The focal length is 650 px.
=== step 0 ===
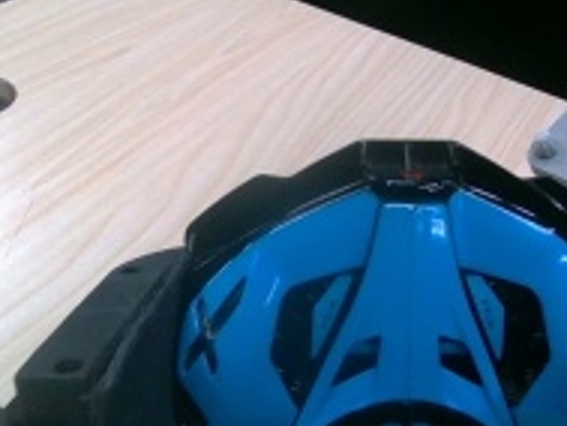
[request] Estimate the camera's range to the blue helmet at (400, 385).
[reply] 7.7 cm
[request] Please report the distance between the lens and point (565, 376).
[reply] 7.7 cm
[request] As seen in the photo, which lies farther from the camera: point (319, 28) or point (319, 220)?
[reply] point (319, 28)
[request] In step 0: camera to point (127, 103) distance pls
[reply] 42.0 cm
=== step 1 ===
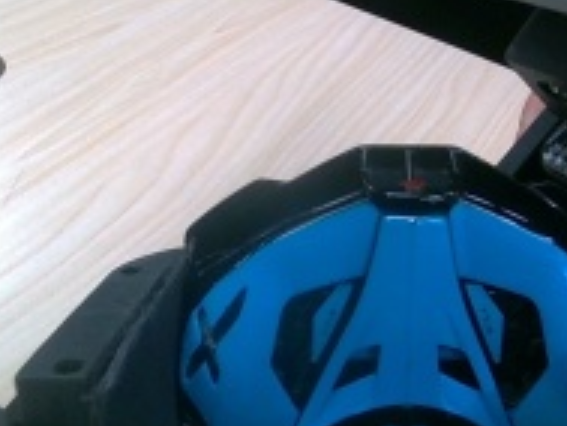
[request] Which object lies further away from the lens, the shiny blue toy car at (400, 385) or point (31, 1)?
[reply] point (31, 1)
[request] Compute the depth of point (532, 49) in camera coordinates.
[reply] 13.3 cm
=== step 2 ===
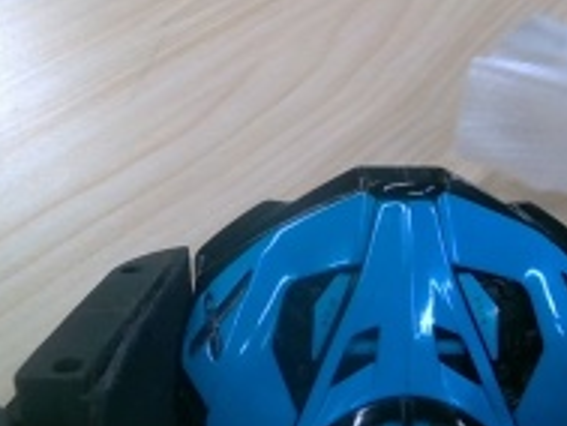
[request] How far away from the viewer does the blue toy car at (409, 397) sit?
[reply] 7.2 cm
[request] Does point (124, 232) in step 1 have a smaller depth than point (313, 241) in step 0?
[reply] no
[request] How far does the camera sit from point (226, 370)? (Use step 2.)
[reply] 7.9 cm
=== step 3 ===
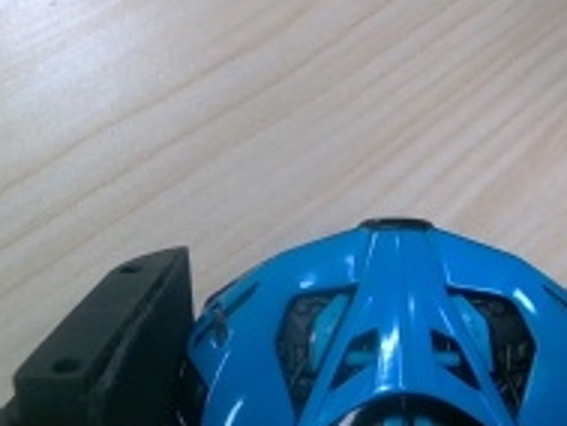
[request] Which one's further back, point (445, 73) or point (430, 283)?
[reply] point (445, 73)
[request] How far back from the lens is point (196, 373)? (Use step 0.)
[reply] 8.4 cm
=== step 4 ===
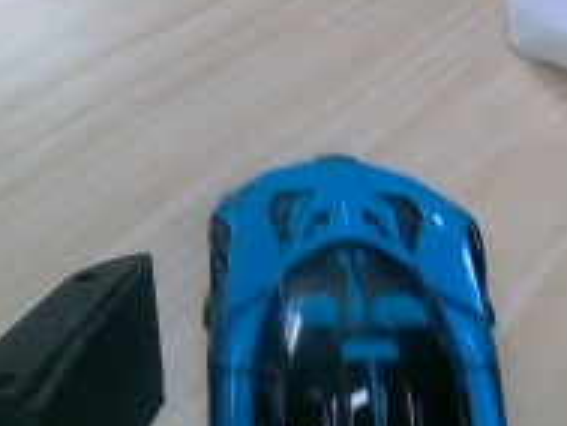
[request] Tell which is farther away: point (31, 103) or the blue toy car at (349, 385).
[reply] point (31, 103)
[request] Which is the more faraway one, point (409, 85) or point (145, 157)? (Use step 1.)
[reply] point (409, 85)
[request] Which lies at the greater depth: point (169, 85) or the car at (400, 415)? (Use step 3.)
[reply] point (169, 85)
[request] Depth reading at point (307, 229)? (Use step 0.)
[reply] 8.1 cm
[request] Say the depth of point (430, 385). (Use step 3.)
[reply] 7.5 cm
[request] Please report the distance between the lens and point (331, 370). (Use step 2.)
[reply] 7.5 cm
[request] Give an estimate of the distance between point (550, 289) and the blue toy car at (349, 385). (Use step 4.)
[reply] 8.7 cm
